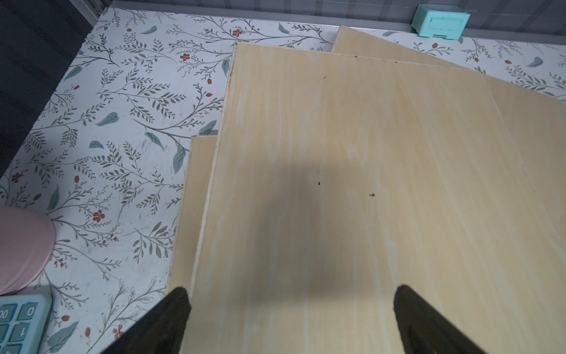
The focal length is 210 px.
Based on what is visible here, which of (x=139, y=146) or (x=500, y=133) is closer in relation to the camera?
(x=500, y=133)

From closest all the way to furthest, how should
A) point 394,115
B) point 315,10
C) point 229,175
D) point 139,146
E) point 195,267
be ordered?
point 195,267
point 229,175
point 394,115
point 139,146
point 315,10

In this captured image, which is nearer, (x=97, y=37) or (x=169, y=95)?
(x=169, y=95)

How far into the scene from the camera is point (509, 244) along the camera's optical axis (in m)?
0.168

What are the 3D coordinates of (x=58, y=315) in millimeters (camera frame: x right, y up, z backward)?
(-244, -141, -238)

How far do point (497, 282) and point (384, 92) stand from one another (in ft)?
0.598

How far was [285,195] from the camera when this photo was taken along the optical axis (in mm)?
171

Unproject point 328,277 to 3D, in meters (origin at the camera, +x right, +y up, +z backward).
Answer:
(0.032, -0.067, -0.149)

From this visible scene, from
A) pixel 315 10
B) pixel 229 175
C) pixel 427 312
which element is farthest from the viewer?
pixel 315 10

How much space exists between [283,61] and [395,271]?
0.708 feet

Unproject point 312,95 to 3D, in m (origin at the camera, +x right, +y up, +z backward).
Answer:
(0.030, 0.077, -0.215)

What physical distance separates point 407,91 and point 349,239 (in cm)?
17.2

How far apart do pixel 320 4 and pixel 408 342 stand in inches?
17.33

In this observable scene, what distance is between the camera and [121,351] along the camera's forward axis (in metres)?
0.064

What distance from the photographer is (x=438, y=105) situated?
22.2 cm

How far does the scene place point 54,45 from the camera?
390 millimetres

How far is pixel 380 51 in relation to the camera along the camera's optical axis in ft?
0.841

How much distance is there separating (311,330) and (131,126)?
33.4 centimetres

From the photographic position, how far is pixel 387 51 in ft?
0.848

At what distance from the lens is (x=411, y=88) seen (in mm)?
229

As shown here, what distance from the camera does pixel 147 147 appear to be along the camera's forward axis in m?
0.298

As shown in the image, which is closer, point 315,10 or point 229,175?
point 229,175

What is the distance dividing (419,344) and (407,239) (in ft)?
0.318
